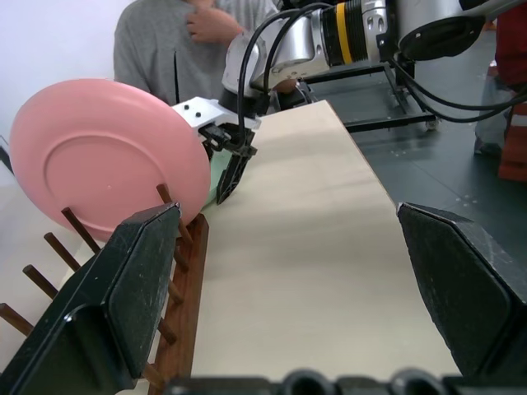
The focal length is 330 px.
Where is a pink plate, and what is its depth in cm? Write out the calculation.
Location: (95, 143)
Endpoints: (16, 175), (198, 137)
Span in the image = √((198 − 16)² + (175 − 137)²) = 186 px
Real span ≈ 17.9 cm
Depth = focal length × real span / span in the image = 330 × 17.9 / 186 = 31.8 cm
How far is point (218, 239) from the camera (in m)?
0.370
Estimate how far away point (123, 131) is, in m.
0.284
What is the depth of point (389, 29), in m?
0.303
